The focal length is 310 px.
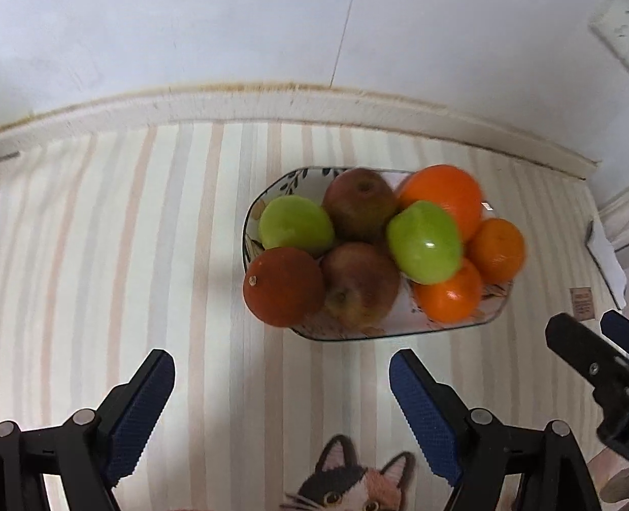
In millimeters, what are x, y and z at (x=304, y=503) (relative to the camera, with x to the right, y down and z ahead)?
(-2, 211, 205)

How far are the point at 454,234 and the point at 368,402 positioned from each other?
15.5cm

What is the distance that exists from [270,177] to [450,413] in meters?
0.27

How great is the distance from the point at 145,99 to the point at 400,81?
279mm

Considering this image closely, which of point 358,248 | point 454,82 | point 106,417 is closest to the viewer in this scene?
point 106,417

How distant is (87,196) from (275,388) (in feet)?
0.91

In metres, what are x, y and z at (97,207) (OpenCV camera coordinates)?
(-0.222, -0.053, 0.263)

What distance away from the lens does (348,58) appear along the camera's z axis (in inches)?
10.57

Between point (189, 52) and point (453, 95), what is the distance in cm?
29.6

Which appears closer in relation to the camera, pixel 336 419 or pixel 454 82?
pixel 336 419

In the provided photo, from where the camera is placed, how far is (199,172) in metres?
0.29

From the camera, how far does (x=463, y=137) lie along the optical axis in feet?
1.20

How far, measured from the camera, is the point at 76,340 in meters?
0.22

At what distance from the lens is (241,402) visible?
0.23 meters

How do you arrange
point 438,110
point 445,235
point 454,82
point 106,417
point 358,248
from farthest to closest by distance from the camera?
point 438,110, point 454,82, point 358,248, point 445,235, point 106,417

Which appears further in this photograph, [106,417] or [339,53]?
[339,53]

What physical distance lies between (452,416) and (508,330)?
0.28 m

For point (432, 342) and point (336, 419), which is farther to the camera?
point (432, 342)

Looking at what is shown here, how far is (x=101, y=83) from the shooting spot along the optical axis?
0.788 feet

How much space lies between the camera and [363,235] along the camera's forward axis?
9.72 inches

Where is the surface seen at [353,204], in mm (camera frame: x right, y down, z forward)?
(30, -39, 238)

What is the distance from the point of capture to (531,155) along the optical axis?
0.39 metres

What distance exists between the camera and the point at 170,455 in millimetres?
201
